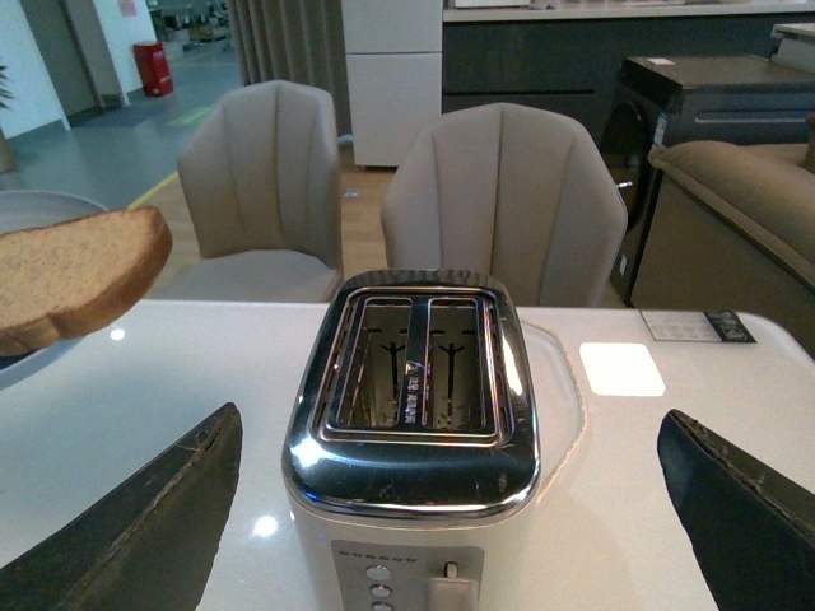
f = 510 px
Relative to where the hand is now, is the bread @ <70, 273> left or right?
Left for the bread @ <70, 273>.
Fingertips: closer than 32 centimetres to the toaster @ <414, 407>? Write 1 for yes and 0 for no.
1
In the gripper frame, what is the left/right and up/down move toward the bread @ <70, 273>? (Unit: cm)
To center the bread @ <70, 273> on the tool axis, the gripper moves 18.4 centimetres to the left and 4.4 centimetres down.
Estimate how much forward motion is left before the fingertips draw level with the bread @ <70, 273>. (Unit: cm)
About 16.1 centimetres, forward only.
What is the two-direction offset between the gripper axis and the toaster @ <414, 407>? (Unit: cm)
Shift 0.4 centimetres to the left and 14.4 centimetres down.
